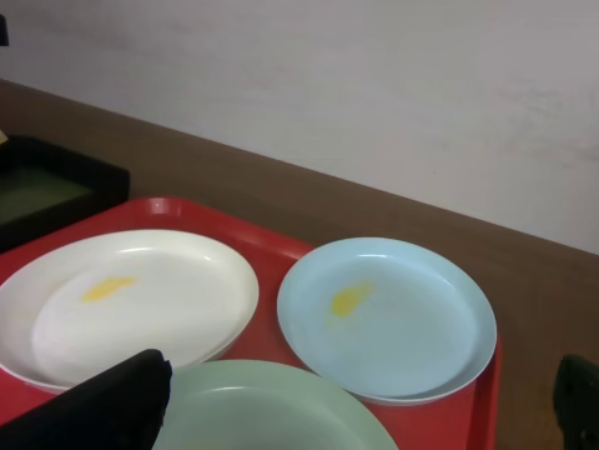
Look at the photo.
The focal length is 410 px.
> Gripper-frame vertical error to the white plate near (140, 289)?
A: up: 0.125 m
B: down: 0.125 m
B
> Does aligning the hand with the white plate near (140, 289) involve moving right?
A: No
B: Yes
A
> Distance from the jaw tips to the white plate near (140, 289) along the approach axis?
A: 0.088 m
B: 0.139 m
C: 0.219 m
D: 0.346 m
C
